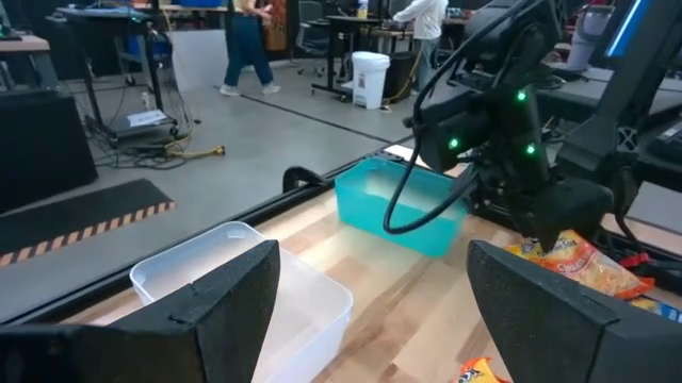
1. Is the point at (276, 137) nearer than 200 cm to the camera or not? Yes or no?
no
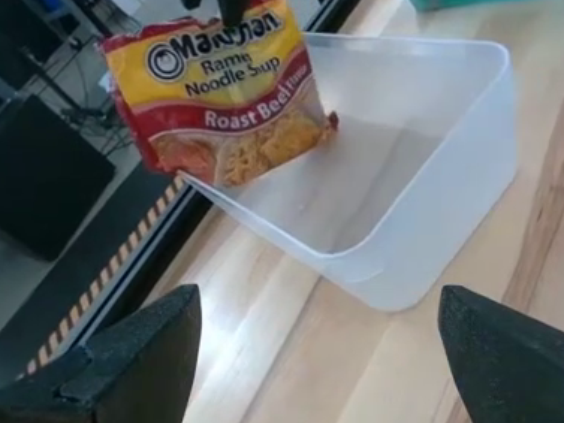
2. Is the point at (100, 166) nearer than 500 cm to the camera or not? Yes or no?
yes
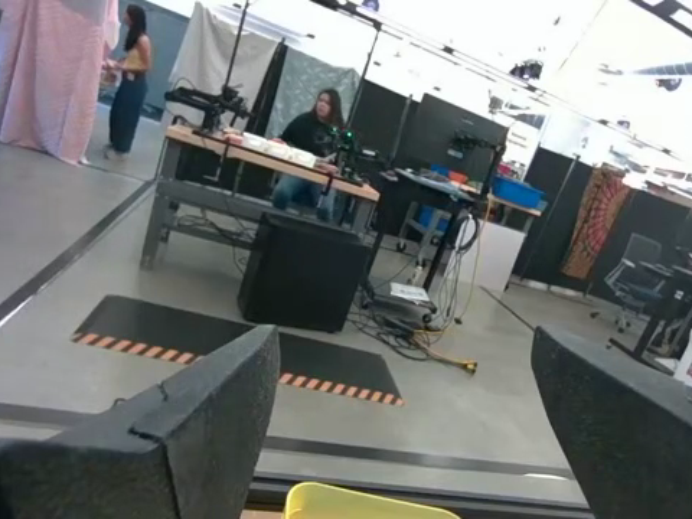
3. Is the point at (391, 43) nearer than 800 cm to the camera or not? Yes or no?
yes
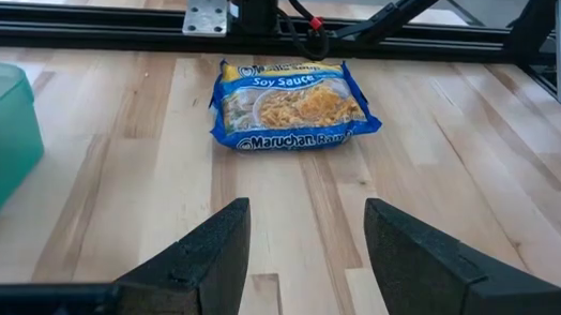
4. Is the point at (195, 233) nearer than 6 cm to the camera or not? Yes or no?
no
